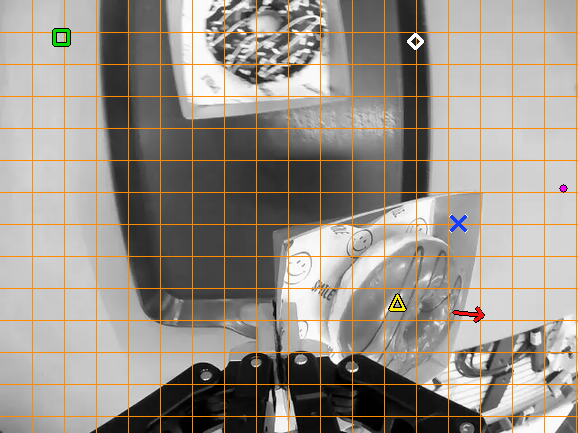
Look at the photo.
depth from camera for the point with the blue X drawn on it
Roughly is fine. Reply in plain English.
Depth: 18 centimetres.
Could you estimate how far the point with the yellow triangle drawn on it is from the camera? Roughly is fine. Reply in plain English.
About 16 centimetres from the camera.
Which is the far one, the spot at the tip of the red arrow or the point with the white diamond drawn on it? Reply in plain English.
I think the spot at the tip of the red arrow.
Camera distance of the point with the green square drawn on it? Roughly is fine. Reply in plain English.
Roughly 24 centimetres from the viewpoint.
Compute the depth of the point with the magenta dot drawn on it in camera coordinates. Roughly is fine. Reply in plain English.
About 32 centimetres from the camera.
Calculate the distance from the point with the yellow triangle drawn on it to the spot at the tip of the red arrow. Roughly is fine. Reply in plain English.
It's about 32 centimetres.
